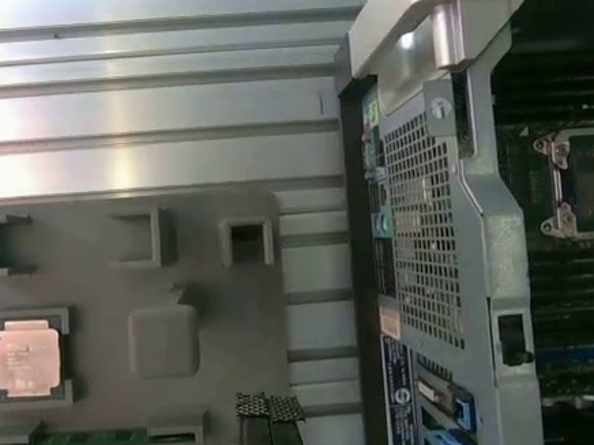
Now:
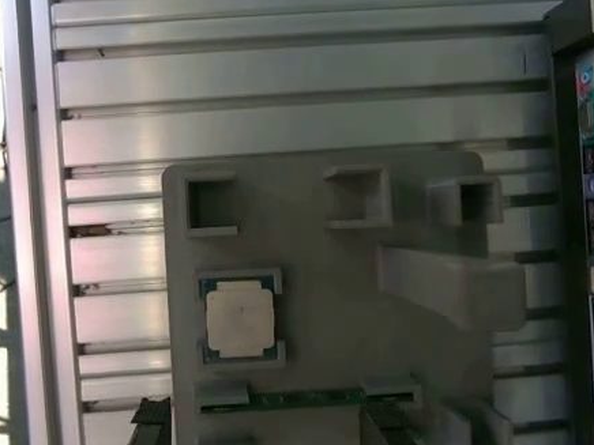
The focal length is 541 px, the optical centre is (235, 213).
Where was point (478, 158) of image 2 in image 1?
[274, 197]
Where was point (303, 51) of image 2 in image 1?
[102, 95]
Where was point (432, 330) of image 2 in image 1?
[228, 368]
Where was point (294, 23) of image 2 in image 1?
[95, 69]
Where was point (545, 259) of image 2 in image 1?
[346, 297]
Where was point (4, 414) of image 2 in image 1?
out of view
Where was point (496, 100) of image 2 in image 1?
[294, 140]
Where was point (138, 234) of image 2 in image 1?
out of view
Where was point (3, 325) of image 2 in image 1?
out of view
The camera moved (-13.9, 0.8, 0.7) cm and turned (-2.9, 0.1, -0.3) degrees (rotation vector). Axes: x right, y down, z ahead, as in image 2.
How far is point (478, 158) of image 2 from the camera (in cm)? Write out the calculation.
Match in image 1: (274, 197)
Lens distortion: small
With the camera's turn undone = (274, 197) rotated by (2.9, -0.1, 0.3) degrees = (273, 170)
Disparity in x = 273 − 478 = -205 px
Pixels from centre = 273 − 235 = 38 px
Depth = (focal length × move right − pixels from centre × move ahead) ÷ disparity = (541 × (-13.9) − 38 × 0.7) ÷ (-205) = (-7519.9 − 26.6) ÷ (-205) = -7546.5 ÷ (-205) = 36.8 cm
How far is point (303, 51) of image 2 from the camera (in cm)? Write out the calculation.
Match in image 1: (102, 95)
Lens distortion: small
With the camera's turn undone = (102, 95) rotated by (2.9, -0.1, 0.3) degrees = (100, 65)
Disparity in x = 100 − 303 = -203 px
Pixels from centre = 100 − 235 = -135 px
Depth = (focal length × move right − pixels from centre × move ahead) ÷ disparity = (541 × (-13.9) − (-135) × 0.7) ÷ (-203) = (-7519.9 − (-94.5)) ÷ (-203) = -7425.4 ÷ (-203) = 36.6 cm
